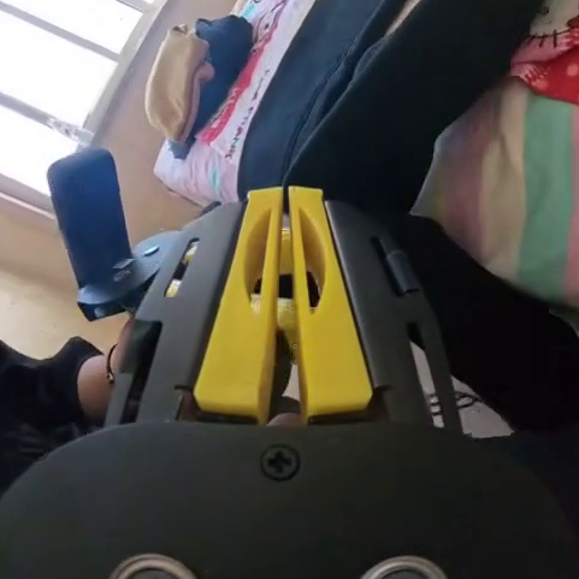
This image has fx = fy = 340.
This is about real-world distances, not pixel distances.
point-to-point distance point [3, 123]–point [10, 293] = 0.9 metres.
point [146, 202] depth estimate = 1.7 metres.
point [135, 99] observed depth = 1.4 metres.
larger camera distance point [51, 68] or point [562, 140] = Point [51, 68].
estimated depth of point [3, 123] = 1.3 metres.
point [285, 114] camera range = 0.4 metres.
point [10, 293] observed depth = 1.3 metres.
